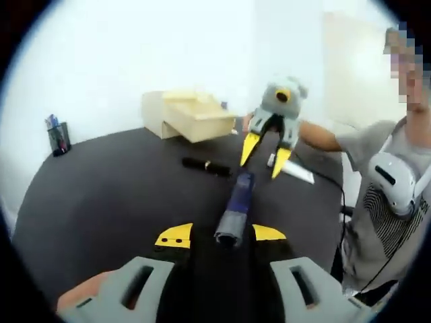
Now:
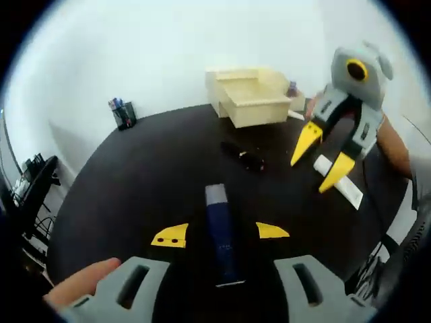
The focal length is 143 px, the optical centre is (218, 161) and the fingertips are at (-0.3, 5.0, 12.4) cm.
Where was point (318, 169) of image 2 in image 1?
[271, 164]
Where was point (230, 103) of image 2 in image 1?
[186, 120]
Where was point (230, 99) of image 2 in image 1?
[186, 115]
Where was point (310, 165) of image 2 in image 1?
[262, 164]
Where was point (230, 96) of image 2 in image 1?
[184, 112]
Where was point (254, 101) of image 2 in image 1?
[210, 116]
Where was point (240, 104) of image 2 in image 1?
[198, 118]
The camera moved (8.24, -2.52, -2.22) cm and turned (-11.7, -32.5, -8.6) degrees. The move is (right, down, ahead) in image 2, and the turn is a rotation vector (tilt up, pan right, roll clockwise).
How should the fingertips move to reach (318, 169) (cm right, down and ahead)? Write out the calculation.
Same point in image 1: (271, 164)
Lens distortion: too large to triangulate
Depth ≈ 19.5 cm
Right of the camera ≈ 16.9 cm
Down from the camera ≈ 1.4 cm
From the fingertips = (right, down, depth) - fingertips = (16.9, 1.4, 19.5) - (-0.3, 5.0, 12.4) = (17.2, -3.6, 7.1) cm
Is that point where the fingertips would close? no
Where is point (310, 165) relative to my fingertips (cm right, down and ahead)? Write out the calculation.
Same point in image 1: (262, 164)
Lens distortion: too large to triangulate
Depth ≈ 22.1 cm
Right of the camera ≈ 16.8 cm
Down from the camera ≈ 0.8 cm
From the fingertips = (right, down, depth) - fingertips = (16.8, 0.8, 22.1) - (-0.3, 5.0, 12.4) = (17.1, -4.2, 9.7) cm
Is that point where the fingertips would close? no
